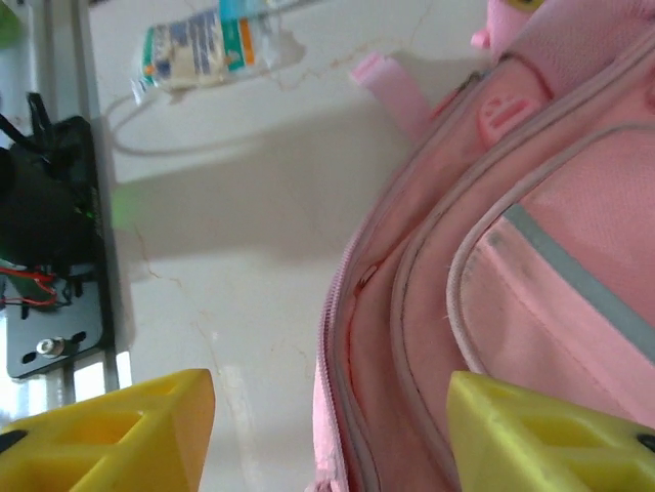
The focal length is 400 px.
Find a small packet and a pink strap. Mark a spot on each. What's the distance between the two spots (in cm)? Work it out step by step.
Small packet: pixel (201, 50), depth ≈ 33.0 cm
Pink strap: pixel (381, 74), depth ≈ 27.1 cm
Gap in the image plane ≈ 14.8 cm
Depth gap = 33.0 − 27.1 = 5.9 cm
Total distance = √(gap in the image plane² + depth gap²) = √(14.8² + 5.9²) = 15.9 cm
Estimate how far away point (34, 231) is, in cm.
24.6
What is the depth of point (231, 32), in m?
0.334
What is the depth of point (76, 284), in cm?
26.5
